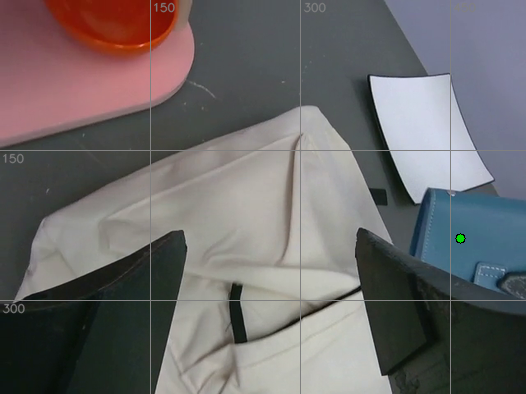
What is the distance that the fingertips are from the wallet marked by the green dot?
Distance is 18 cm.
